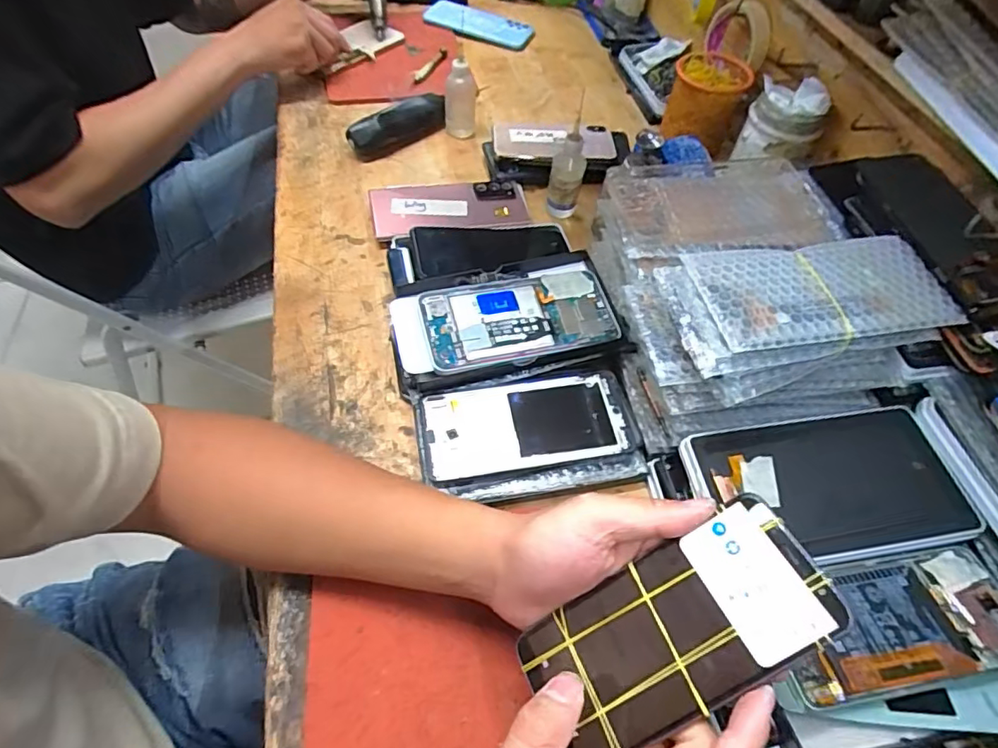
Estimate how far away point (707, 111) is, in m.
0.632
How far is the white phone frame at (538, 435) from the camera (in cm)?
42.9
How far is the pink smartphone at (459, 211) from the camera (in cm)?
58.7
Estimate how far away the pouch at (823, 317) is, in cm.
36.8
